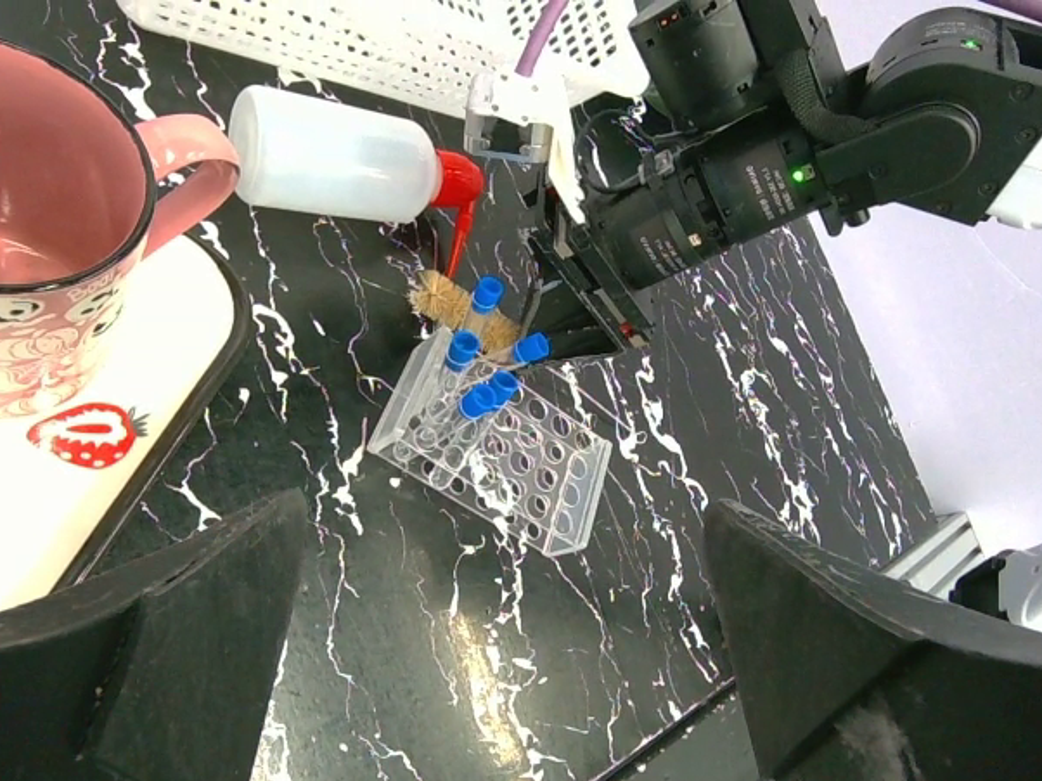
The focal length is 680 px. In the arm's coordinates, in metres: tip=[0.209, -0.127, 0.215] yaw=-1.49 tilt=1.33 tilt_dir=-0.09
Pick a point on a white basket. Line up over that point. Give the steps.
White basket: pixel (416, 52)
Where the gripper would land: (249, 611)
Gap right in the picture ≈ 0.025 m
Gap up in the picture ≈ 0.314 m
Picture right, in the arm's axes = (cos(yaw), sin(yaw)) = (cos(-1.49), sin(-1.49)) = (0.081, -0.997)
Picture up, in the arm's axes = (-sin(yaw), cos(yaw)) = (0.997, 0.081)
Move = gap right × picture right + gap up × picture up = 0.025 × (0.081, -0.997) + 0.314 × (0.997, 0.081) = (0.315, 0.001) m
Goal = tip + move = (0.209, -0.127) + (0.315, 0.001) = (0.524, -0.126) m
Length of the move = √(0.315² + 0.001²) = 0.315 m
Lined up before moving (within 0.02 m)? 0.315 ≥ 0.02, so no
